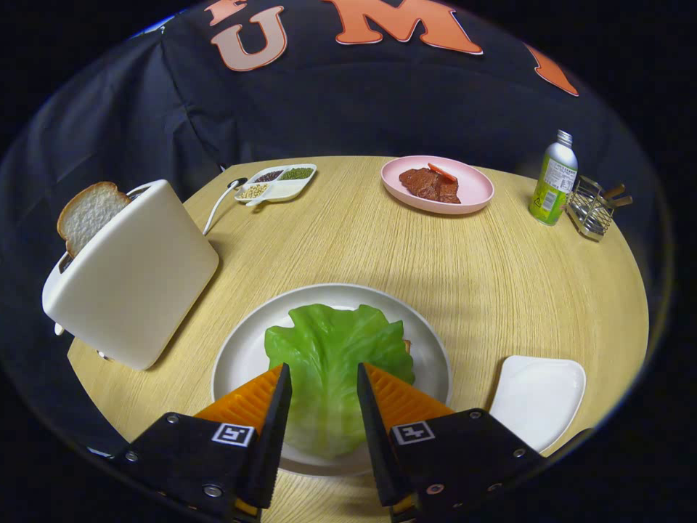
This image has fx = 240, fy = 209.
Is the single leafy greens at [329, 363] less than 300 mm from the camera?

yes

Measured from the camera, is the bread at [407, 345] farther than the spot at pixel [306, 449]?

yes

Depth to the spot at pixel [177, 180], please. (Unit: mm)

The estimated depth of the spot at pixel [177, 180] from the camera is 769 mm.

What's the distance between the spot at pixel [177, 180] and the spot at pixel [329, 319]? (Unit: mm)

The straight-line distance between the spot at pixel [177, 180] and the spot at pixel [329, 319] is 1015 mm.

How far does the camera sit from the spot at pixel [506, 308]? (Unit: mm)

Measured from the camera, the spot at pixel [506, 308] is 224 mm away.

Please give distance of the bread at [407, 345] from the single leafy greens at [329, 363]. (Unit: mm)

The straight-line distance between the bread at [407, 345] and the single leafy greens at [329, 363] is 69 mm.

